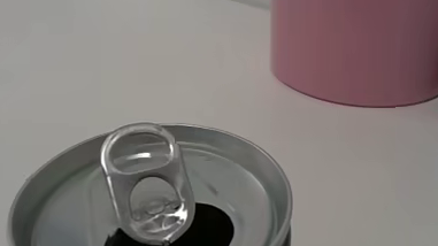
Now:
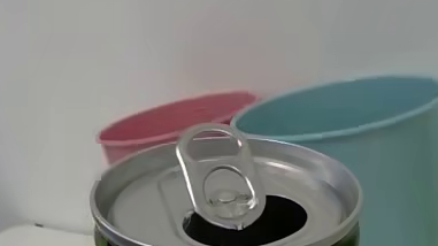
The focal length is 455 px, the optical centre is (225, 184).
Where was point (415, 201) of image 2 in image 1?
out of view
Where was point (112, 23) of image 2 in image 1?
out of view
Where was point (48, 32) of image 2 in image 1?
out of view
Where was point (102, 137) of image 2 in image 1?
out of view
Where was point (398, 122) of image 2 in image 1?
out of view
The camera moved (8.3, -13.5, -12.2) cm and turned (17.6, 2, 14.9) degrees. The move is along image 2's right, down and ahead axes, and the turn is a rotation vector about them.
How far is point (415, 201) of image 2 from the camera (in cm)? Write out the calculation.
Match in image 1: out of view, so can't triangulate
Estimated depth ≈ 30.4 cm
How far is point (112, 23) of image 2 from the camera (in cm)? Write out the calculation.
Match in image 1: out of view, so can't triangulate
Estimated depth ≈ 54.6 cm
